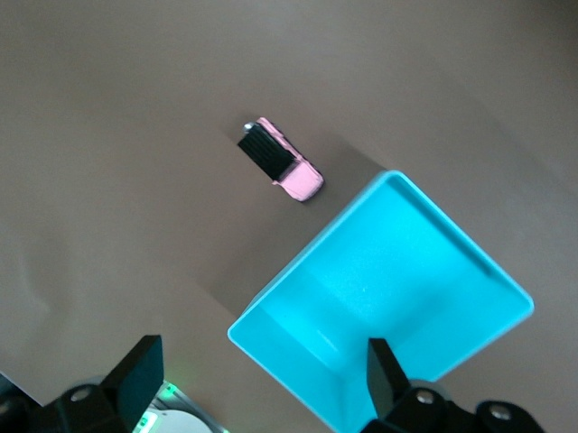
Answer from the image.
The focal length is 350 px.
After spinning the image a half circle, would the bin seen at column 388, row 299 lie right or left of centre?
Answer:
left
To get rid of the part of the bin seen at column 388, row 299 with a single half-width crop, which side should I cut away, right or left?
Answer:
right
